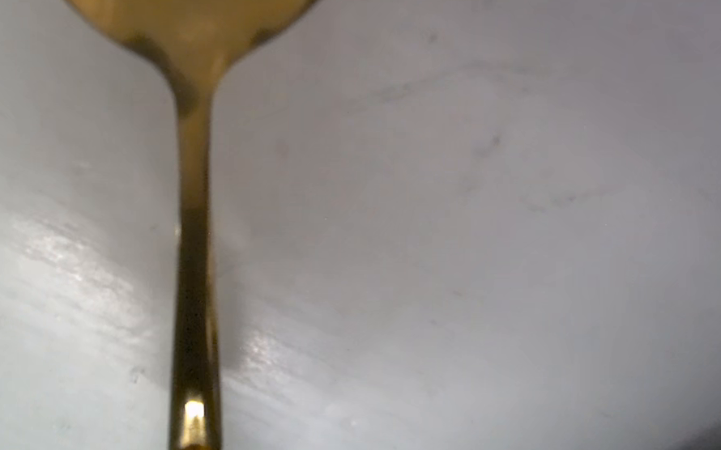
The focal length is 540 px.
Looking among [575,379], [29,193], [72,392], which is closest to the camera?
[29,193]

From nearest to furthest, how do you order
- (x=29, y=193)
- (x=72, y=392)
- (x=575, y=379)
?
(x=29, y=193) → (x=72, y=392) → (x=575, y=379)

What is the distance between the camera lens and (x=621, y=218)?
0.107m

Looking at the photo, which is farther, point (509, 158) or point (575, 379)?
point (575, 379)

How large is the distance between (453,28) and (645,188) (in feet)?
0.142

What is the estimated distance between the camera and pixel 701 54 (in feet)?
0.315

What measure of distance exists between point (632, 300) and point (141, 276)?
8.9 centimetres

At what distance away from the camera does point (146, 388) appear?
102mm

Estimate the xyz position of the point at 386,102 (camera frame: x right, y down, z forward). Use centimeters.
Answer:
(0.3, -1.7, 8.7)

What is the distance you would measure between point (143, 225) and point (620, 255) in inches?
3.26

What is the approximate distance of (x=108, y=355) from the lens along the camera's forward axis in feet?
0.316

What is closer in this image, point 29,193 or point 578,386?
point 29,193

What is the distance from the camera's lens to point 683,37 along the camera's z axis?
94 mm

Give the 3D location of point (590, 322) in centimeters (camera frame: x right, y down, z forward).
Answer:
(4.0, 1.7, 11.7)

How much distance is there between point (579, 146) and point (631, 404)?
5.9 centimetres

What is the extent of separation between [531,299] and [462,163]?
0.031 metres

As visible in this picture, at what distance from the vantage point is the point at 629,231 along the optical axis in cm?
10.9

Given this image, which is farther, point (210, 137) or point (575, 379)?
point (575, 379)

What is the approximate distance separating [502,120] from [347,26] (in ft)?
0.094

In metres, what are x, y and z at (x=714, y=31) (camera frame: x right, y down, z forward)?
(0.048, -0.026, 0.095)

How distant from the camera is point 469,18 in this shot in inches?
3.33

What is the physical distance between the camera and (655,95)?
0.320 ft

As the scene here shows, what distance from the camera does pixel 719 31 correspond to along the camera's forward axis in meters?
0.095
